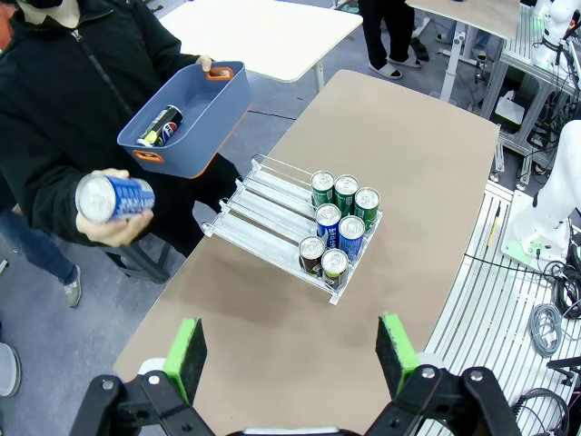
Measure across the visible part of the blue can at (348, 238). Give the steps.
True size ~ 4.4 cm
Endpoints: (339, 238), (362, 238)
Size in the image = 362 - 339 = 23 px
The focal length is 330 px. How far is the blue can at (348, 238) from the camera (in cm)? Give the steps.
Distance = focal length * true size / size in the image = 330 * 4.4 / 23 = 63.1 cm
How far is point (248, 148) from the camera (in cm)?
217.1
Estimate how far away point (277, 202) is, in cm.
83.9
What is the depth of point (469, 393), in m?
0.09
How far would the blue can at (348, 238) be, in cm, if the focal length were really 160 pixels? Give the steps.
Distance = focal length * true size / size in the image = 160 * 4.4 / 23 = 30.6 cm
